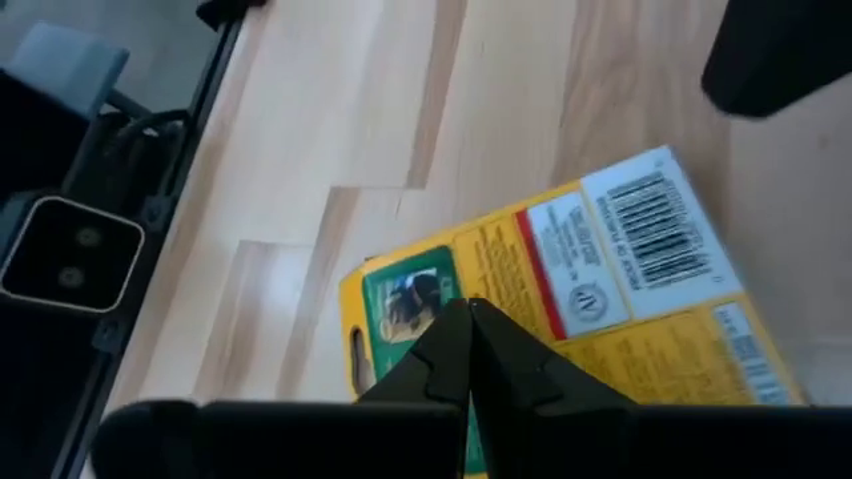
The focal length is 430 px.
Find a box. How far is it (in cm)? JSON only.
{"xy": [599, 261], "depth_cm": 11.0}
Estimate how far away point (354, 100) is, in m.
0.184
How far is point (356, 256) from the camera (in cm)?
15.9
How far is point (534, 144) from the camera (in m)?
0.140
